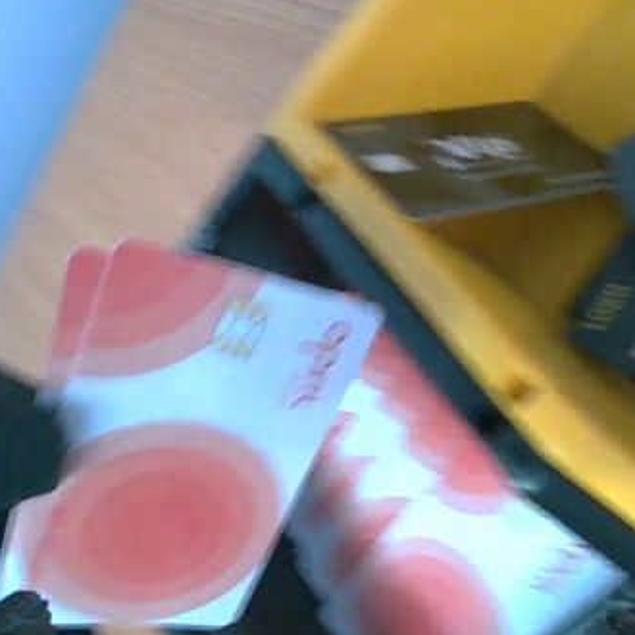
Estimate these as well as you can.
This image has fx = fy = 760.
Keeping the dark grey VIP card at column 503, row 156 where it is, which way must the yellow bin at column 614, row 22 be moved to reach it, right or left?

left

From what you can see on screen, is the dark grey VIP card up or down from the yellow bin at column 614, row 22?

down

